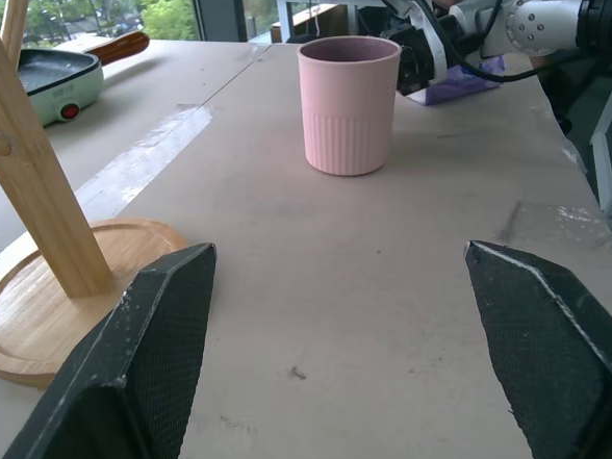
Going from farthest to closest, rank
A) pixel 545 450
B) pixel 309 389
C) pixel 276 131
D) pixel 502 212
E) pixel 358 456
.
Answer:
pixel 276 131, pixel 502 212, pixel 309 389, pixel 358 456, pixel 545 450

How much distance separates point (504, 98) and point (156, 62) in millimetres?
488

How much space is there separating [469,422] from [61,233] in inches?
8.49

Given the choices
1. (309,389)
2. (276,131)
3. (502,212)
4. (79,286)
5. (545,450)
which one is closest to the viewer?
(545,450)

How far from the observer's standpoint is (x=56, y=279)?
0.251m

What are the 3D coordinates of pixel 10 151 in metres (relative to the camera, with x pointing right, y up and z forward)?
(-0.125, 0.033, 0.174)

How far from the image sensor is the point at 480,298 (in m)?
0.097

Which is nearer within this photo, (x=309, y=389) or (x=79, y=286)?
(x=309, y=389)

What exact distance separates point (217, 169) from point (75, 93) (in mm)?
218

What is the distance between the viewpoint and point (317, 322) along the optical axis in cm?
23.0

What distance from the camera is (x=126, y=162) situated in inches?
15.08

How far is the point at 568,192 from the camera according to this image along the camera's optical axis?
319 mm

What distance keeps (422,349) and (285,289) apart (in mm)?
84

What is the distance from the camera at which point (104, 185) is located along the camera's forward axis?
351 mm

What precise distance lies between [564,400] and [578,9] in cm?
36.9

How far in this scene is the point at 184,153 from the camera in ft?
1.289

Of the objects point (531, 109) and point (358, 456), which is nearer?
point (358, 456)

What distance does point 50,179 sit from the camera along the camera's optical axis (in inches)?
7.63

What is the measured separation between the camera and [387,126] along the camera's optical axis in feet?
1.096

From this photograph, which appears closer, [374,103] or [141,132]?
[374,103]

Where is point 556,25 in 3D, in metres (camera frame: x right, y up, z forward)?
(0.205, 0.168, 0.338)

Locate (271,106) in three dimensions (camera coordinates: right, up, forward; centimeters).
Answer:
(-4.0, 14.1, 47.5)

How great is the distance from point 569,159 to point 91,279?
38.3 centimetres
